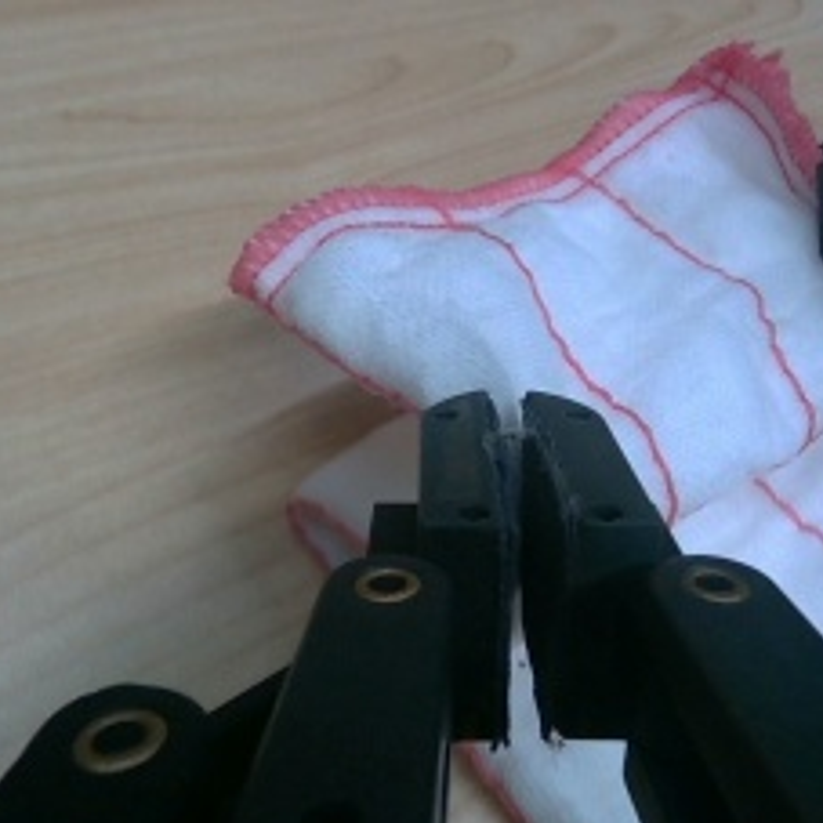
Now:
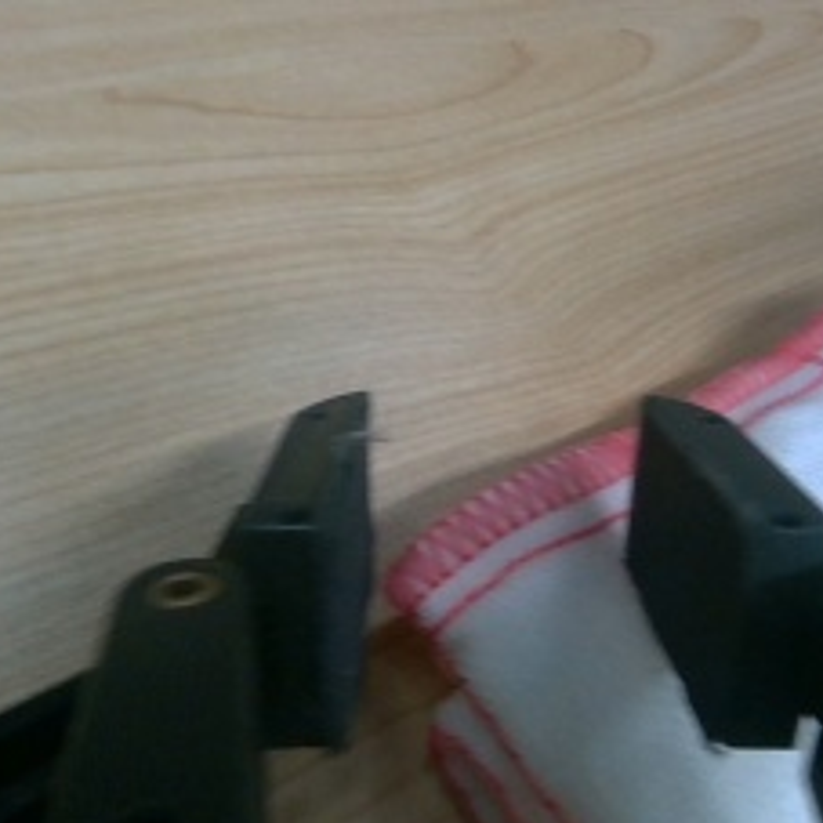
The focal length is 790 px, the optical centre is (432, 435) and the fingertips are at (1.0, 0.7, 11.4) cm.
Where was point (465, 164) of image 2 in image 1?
[346, 146]
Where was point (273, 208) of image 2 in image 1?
[189, 183]
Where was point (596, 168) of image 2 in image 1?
[459, 143]
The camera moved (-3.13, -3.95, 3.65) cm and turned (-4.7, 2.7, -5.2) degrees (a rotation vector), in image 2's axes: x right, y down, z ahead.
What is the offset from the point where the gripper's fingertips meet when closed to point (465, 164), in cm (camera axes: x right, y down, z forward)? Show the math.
In image 1: (346, 146)
Lens distortion: small
Without the rotation = (346, 146) rotated by (4.7, -2.7, 5.2) degrees = (335, 60)
Shift in x = 335 - 465 = -130 px
Pixels from centre = 335 - 432 = -97 px
Depth = (focal length * move right - pixels from centre * move ahead) / shift = (790 * (-3.13) - (-97) * 3.65) / (-130) = (-2472.7 - (-354.05)) / (-130) = -2118.65 / (-130) = 16.3 cm
Right of the camera = (x - centre x) * depth / focal length = (465 - 432) * 16.3 / 790 = 0.7 cm
Down from the camera = (y - centre y) * depth / focal length = (164 - 435) * 16.3 / 790 = -5.6 cm
From the fingertips = (right, down, depth) - fingertips = (0.7, -5.6, 16.3) - (1.0, 0.7, 11.4) = (-0.3, -6.3, 4.9) cm
Between the fingers? no
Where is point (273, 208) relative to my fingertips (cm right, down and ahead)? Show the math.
In image 1: (189, 183)
Lens distortion: small
Without the rotation = (189, 183) rotated by (4.7, -2.7, 5.2) degrees = (167, 81)
Shift in y = 81 - 208 = -127 px
Pixels from centre = 81 - 435 = -354 px
Depth = (focal length * move down - pixels from centre * move ahead) / shift = (790 * (-3.95) - (-354) * 3.65) / (-127) = (-3120.5 - (-1292.1)) / (-127) = -1828.4 / (-127) = 14.4 cm
Right of the camera = (x - centre x) * depth / focal length = (273 - 432) * 14.4 / 790 = -2.9 cm
Down from the camera = (y - centre y) * depth / focal length = (208 - 435) * 14.4 / 790 = -4.1 cm
From the fingertips = (right, down, depth) - fingertips = (-2.9, -4.1, 14.4) - (1.0, 0.7, 11.4) = (-3.9, -4.8, 3.0) cm
Between the fingers? no
